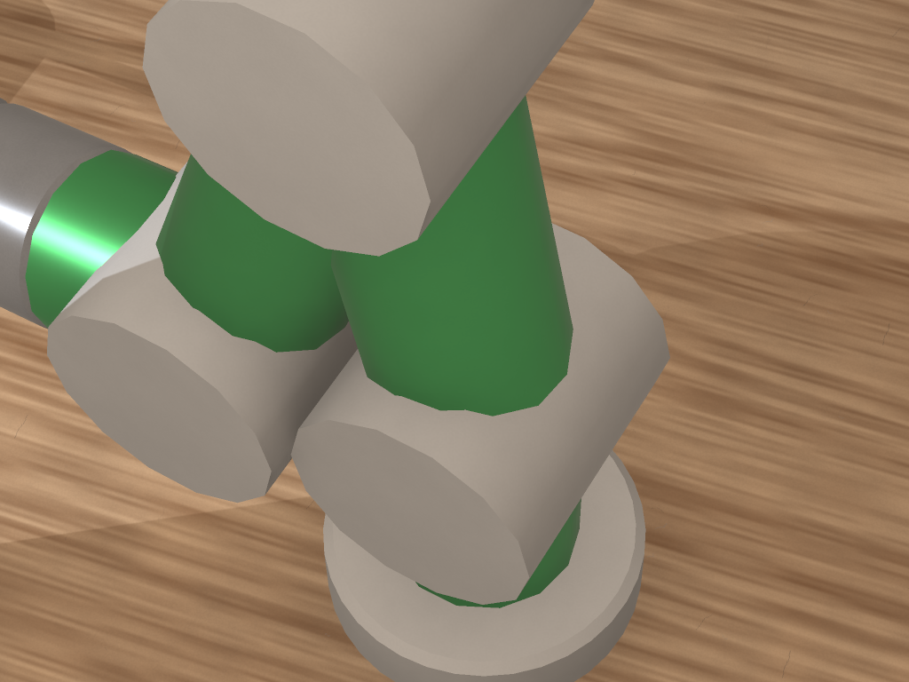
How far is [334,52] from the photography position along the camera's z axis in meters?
0.57

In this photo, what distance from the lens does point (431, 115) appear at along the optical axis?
0.59 m

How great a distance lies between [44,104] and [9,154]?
220 mm

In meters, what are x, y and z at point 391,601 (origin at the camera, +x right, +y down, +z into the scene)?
(-0.024, 0.099, 0.832)

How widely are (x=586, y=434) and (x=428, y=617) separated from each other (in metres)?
0.12

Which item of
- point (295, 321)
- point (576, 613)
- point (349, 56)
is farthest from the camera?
point (576, 613)

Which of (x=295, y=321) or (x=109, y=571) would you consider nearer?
(x=295, y=321)

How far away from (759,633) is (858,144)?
257 mm

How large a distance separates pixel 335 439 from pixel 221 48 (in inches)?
7.26

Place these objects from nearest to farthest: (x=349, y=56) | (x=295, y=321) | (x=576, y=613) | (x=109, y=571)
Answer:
(x=349, y=56), (x=295, y=321), (x=576, y=613), (x=109, y=571)

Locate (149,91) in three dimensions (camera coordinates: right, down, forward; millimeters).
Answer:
(-143, -117, 1025)

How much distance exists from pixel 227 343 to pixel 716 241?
1.005 ft

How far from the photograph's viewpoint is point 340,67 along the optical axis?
22.59 inches

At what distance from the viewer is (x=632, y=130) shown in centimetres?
100.8

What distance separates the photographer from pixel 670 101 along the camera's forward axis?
101.7 centimetres

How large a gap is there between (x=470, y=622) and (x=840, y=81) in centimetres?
34.8

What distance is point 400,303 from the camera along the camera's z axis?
2.243 ft

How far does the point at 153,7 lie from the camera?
3.464ft

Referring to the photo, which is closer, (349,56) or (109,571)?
(349,56)

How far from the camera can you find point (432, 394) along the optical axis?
2.354ft

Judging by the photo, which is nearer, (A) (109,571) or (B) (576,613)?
(B) (576,613)

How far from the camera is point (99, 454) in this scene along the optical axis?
912 millimetres

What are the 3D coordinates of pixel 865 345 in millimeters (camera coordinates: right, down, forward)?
(176, 2, 937)
